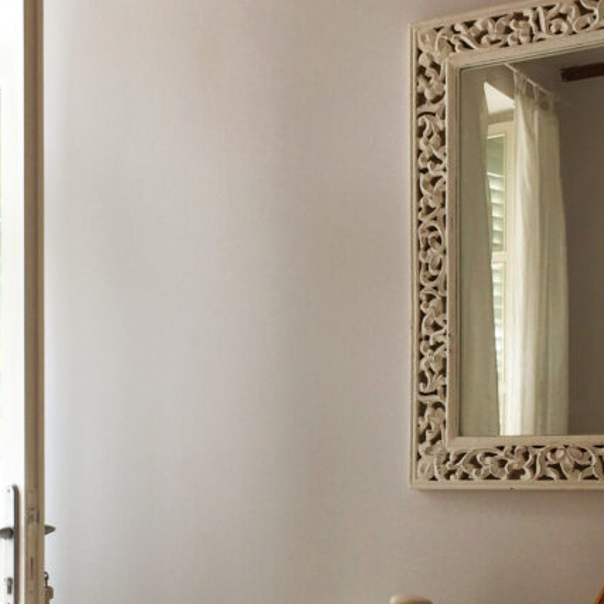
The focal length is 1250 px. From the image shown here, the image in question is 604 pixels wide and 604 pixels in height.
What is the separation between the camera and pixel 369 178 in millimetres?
2231

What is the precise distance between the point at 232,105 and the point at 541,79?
0.63m

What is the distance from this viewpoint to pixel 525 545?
201 centimetres

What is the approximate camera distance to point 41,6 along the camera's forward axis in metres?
2.19

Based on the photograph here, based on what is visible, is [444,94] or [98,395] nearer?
[444,94]

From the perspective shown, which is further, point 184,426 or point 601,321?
point 184,426

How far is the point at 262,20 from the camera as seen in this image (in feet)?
7.82

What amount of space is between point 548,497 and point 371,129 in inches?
28.0

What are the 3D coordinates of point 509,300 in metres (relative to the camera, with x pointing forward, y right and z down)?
(2.05, 0.34, 0.00)

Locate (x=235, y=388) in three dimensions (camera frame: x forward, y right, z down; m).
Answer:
(2.36, -0.13, 0.16)

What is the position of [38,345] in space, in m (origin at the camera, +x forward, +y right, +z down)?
(2.12, -0.45, 0.07)

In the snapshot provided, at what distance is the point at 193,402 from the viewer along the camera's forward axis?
240 centimetres

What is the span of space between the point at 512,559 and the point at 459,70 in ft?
2.67

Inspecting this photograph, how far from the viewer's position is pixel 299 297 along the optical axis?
2295 millimetres

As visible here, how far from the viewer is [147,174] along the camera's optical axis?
2506 millimetres

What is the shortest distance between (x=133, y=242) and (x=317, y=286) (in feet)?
1.46

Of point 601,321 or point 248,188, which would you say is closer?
point 601,321

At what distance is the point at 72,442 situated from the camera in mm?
2549

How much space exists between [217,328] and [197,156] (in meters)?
0.34

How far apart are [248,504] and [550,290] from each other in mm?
702

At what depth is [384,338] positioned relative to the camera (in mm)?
2191
